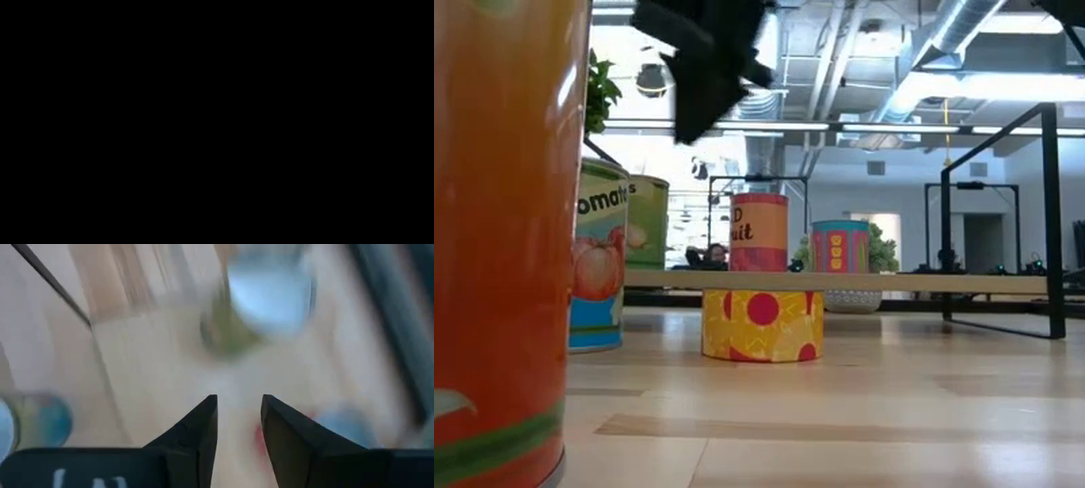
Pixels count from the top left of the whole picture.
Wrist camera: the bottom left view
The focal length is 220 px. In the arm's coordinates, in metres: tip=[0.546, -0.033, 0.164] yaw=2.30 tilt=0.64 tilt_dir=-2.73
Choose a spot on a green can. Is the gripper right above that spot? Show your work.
Green can: pixel (264, 301)
Spot straight below the gripper: (200, 412)
Offset right in the image ≈ 0.022 m
Offset up in the image ≈ 0.069 m
Image right, in the arm's axes = (cos(yaw), sin(yaw)) = (cos(2.30), sin(2.30)) = (-0.666, 0.746)
Image up, in the arm's axes = (-sin(yaw), cos(yaw)) = (-0.746, -0.666)
Move = offset right * image right + offset up * image up = 0.022 * (-0.666, 0.746) + 0.069 * (-0.746, -0.666) = (-0.066, -0.030) m
Target = tip + move = (0.546, -0.033) + (-0.066, -0.030) = (0.480, -0.063) m
Length of the move = sqrt((-0.066)^2 + (-0.030)^2) = 0.072 m
Lined up (within 0.02 m)? 0.072 >= 0.02, so no
